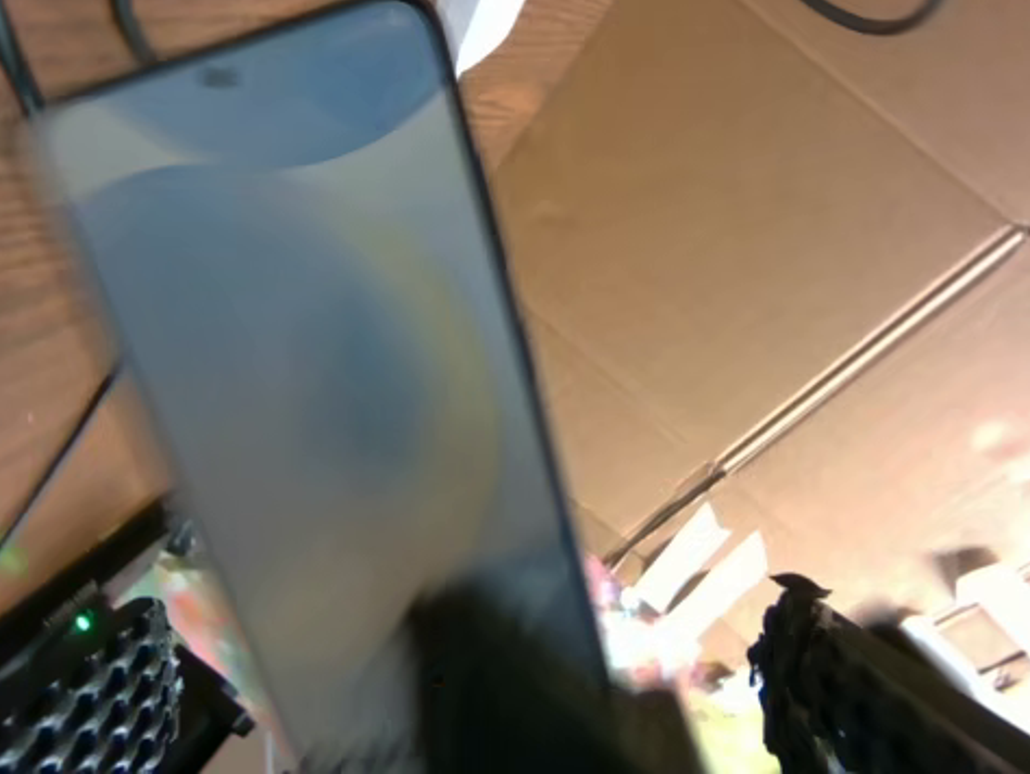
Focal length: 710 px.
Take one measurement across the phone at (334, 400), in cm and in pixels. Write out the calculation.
True size ~ 7.0 cm
Edge pixels: (169, 456), (522, 337)
Size in pixels = sqrt((522 - 169)**2 + (456 - 337)**2) = 373 px
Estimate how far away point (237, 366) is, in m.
0.13
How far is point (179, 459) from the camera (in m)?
0.13
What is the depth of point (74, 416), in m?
0.34
